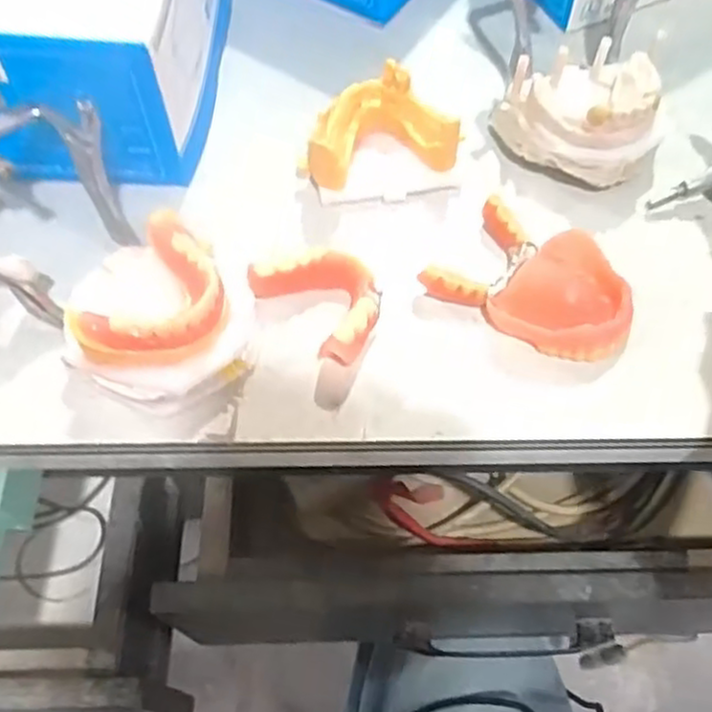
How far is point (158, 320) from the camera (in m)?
0.287
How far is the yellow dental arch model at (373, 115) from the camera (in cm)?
36.1
